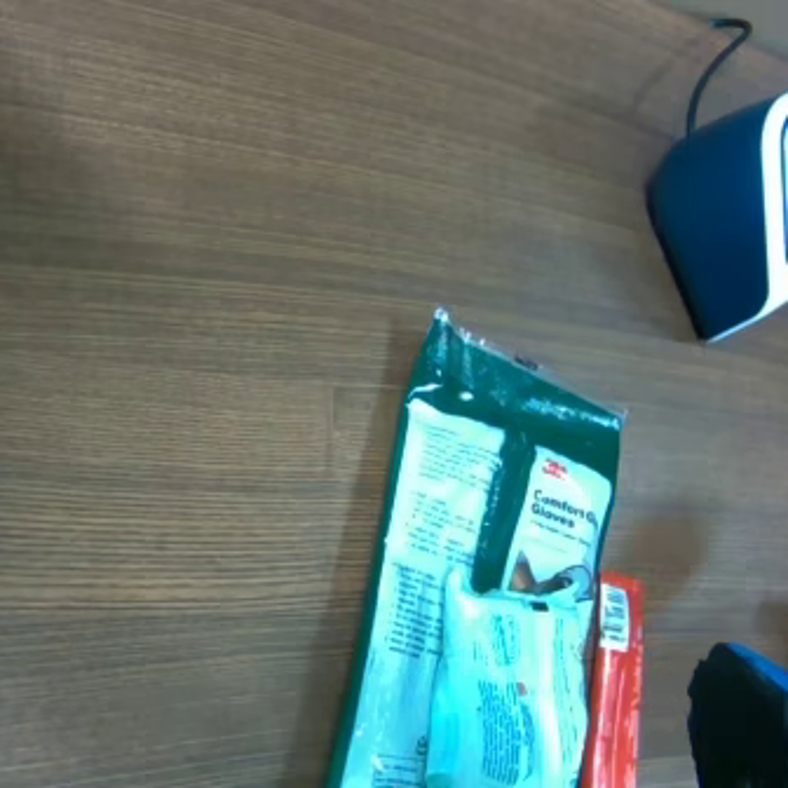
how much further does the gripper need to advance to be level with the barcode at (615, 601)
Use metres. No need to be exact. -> ~0.24 metres
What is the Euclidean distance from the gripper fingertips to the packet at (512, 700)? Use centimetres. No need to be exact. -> ~25 centimetres
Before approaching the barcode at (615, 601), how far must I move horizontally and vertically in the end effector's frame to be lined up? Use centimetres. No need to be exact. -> 16 centimetres right / 18 centimetres down
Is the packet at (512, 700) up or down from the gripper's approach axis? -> down
